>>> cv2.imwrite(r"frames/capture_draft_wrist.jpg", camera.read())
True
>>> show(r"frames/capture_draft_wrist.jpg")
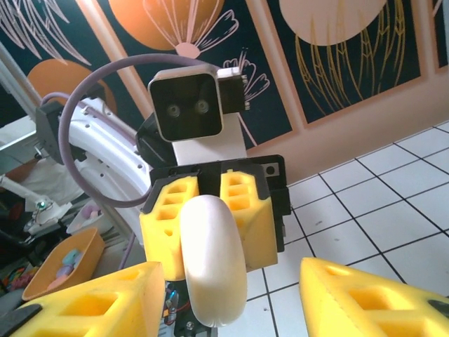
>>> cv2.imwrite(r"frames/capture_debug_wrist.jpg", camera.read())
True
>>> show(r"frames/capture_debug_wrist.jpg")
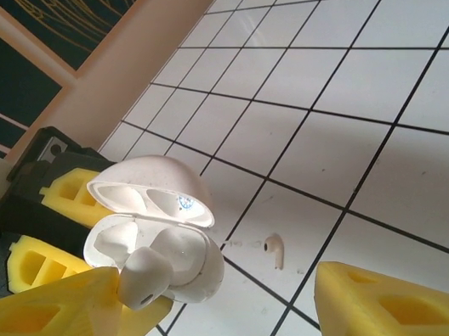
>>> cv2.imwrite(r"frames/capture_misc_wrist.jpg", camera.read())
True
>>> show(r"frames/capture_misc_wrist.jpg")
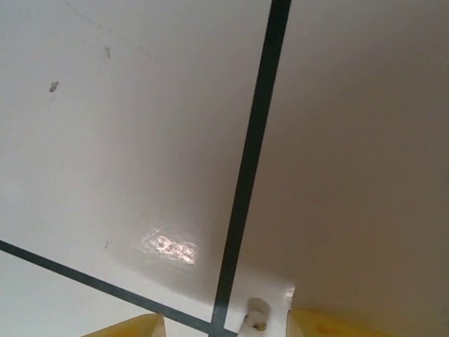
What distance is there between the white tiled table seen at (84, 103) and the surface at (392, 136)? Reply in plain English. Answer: ~74 mm
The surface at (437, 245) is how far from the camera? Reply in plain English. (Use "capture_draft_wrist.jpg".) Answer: The surface at (437, 245) sits about 421 mm away.
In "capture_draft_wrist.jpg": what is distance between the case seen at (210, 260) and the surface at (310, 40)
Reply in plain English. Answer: Looks like 702 mm.
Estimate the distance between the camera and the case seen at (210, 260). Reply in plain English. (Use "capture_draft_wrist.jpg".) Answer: 97 mm from the camera.
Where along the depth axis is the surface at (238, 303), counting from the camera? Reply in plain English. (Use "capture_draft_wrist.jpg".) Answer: 103 mm or so.
